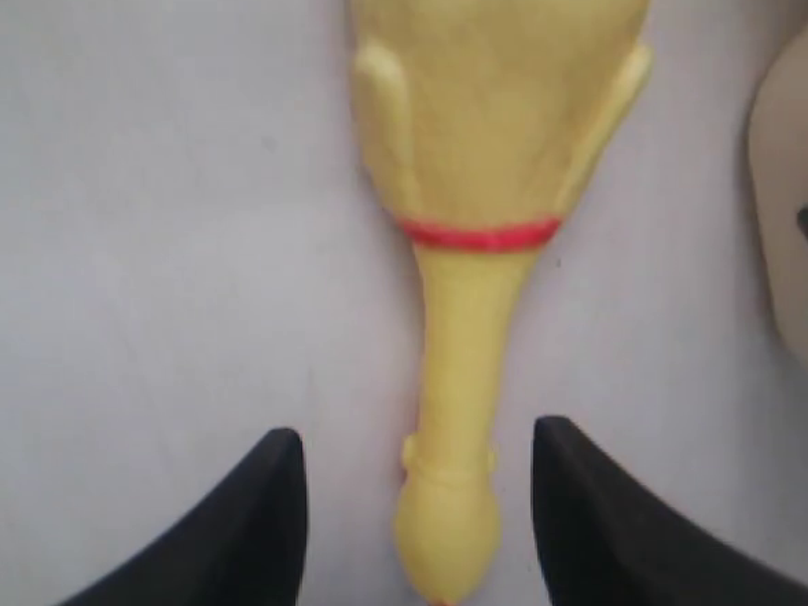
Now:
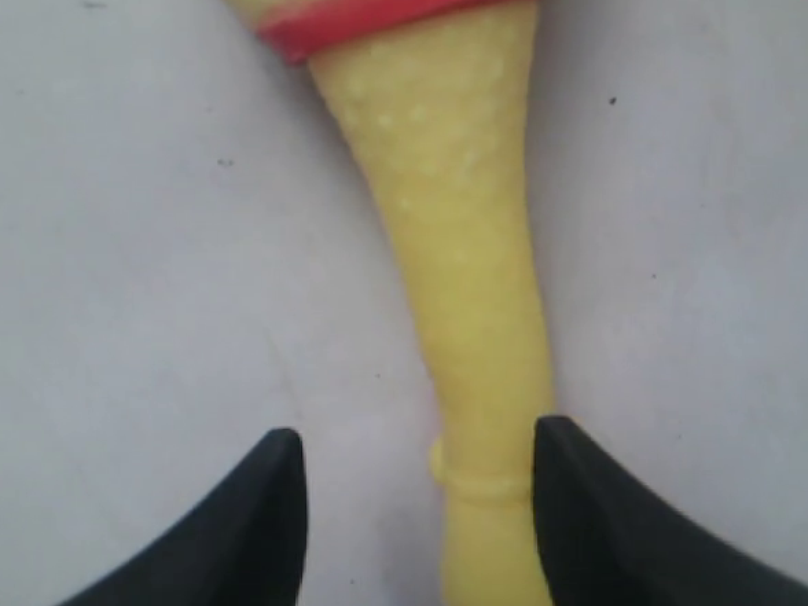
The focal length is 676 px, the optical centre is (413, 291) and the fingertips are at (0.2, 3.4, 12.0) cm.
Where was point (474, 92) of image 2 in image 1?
[504, 282]
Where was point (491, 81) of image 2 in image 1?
[512, 278]
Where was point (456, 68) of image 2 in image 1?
[500, 271]
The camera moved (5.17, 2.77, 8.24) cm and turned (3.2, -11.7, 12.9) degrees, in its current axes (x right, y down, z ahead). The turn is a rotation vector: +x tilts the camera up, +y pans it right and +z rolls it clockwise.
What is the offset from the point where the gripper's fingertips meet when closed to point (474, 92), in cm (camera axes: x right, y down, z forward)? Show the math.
In image 1: (504, 282)
Lens distortion: small
Without the rotation = (504, 282) rotated by (-3.2, 11.7, -12.9) degrees = (649, 283)
Shift in y = 283 - 92 = 191 px
Pixels from centre = 283 - 291 = -8 px
Depth = (focal length * move down - pixels from centre * move ahead) / shift = (676 * 2.77 - (-8) * 8.24) / 191 = (1872.52 - (-65.92)) / 191 = 1938.44 / 191 = 10.1 cm
Right of the camera = (x - centre x) * depth / focal length = (474 - 413) * 10.1 / 676 = 0.9 cm
Down from the camera = (y - centre y) * depth / focal length = (92 - 291) * 10.1 / 676 = -3.0 cm
Offset = (right, down, depth) - fingertips = (0.9, -3.0, 10.1) - (0.2, 3.4, 12.0) = (0.7, -6.4, -1.9) cm
Between the fingers? no
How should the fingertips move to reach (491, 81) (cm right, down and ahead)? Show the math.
In image 1: (512, 278)
Lens distortion: small
Without the rotation = (512, 278) rotated by (-3.2, 11.7, -12.9) degrees = (657, 277)
Shift in y = 277 - 81 = 196 px
Pixels from centre = 277 - 291 = -14 px
Depth = (focal length * move down - pixels from centre * move ahead) / shift = (676 * 2.77 - (-14) * 8.24) / 196 = (1872.52 - (-115.36)) / 196 = 1987.88 / 196 = 10.1 cm
Right of the camera = (x - centre x) * depth / focal length = (491 - 413) * 10.1 / 676 = 1.2 cm
Down from the camera = (y - centre y) * depth / focal length = (81 - 291) * 10.1 / 676 = -3.1 cm
Offset = (right, down, depth) - fingertips = (1.2, -3.1, 10.1) - (0.2, 3.4, 12.0) = (1.0, -6.5, -1.9) cm
Between the fingers? no
